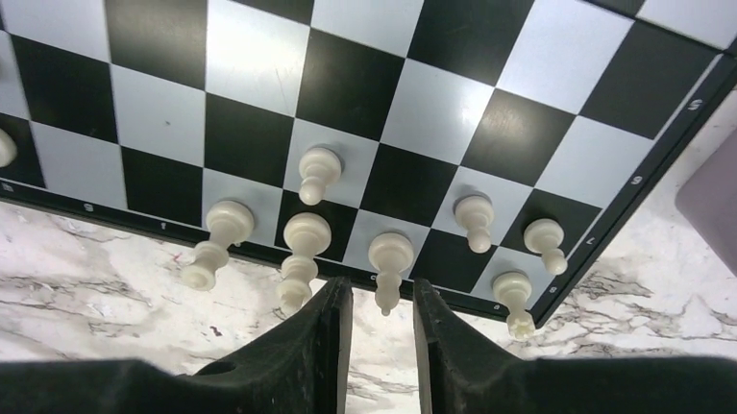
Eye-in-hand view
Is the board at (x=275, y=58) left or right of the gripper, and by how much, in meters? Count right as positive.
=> -0.034
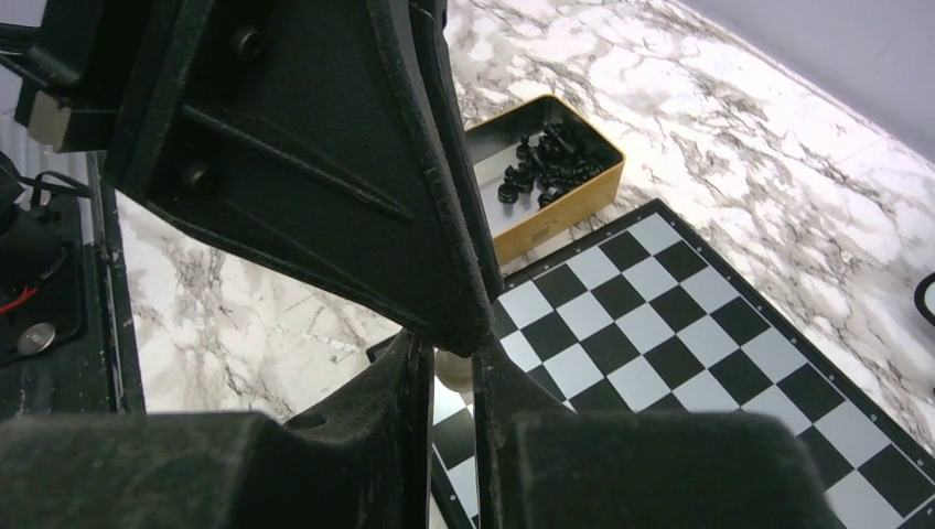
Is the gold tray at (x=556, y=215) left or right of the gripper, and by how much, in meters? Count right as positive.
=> 0.077
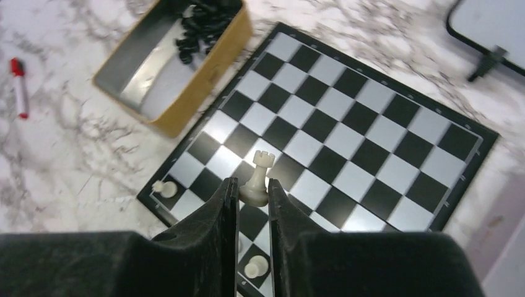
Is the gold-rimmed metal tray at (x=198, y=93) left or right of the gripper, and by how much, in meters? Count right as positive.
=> -0.075
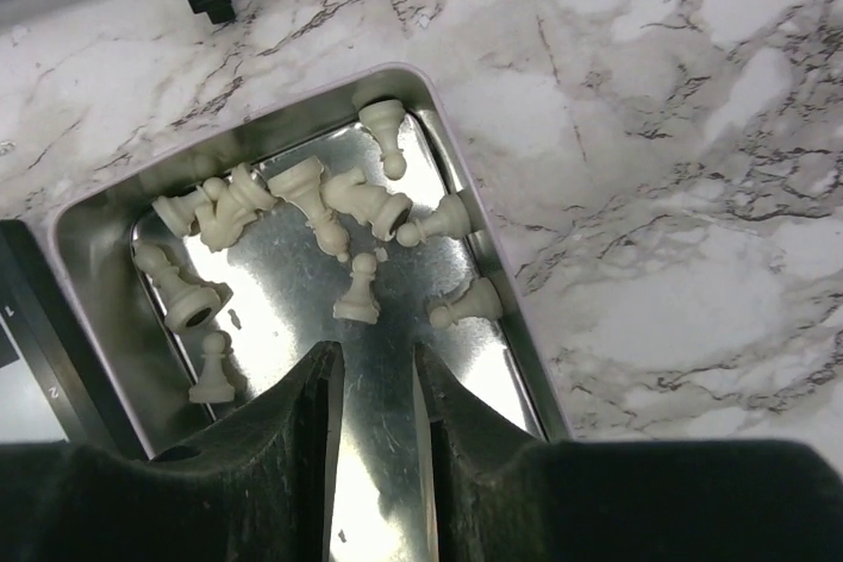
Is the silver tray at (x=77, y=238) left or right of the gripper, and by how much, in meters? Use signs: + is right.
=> -0.087
